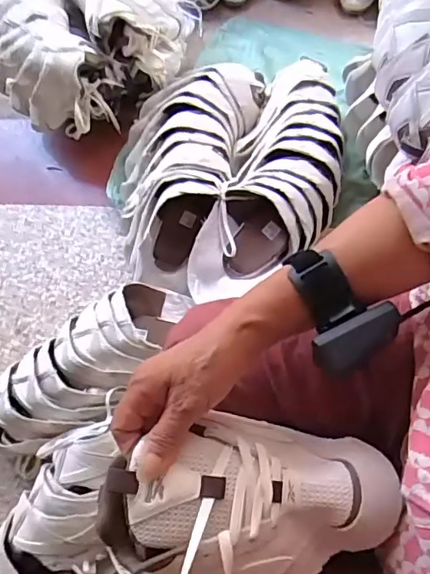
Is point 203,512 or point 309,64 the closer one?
point 203,512

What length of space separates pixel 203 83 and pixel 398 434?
0.774 meters

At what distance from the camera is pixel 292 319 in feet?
1.192

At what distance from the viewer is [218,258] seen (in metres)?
0.882

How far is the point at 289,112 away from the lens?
2.995 ft

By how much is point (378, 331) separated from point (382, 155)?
52.8cm

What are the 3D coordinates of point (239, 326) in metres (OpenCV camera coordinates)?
(0.021, 0.030, 0.363)

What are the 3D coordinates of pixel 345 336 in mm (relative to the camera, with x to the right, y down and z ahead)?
(98, 36, 356)

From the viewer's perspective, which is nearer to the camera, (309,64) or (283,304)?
(283,304)

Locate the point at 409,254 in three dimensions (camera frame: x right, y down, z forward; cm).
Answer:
(14.9, -2.4, 36.3)

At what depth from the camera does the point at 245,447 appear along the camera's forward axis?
15.20 inches

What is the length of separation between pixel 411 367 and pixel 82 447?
19.43 inches

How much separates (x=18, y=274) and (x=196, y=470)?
0.774m

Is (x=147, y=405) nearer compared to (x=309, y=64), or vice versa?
(x=147, y=405)

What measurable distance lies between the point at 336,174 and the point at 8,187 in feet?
2.289

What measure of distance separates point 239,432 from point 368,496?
0.364 feet

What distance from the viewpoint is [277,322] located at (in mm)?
364

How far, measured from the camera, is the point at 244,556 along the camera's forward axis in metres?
0.357

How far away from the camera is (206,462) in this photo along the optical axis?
373mm

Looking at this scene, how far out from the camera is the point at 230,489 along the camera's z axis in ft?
1.197

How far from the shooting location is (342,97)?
1.101m
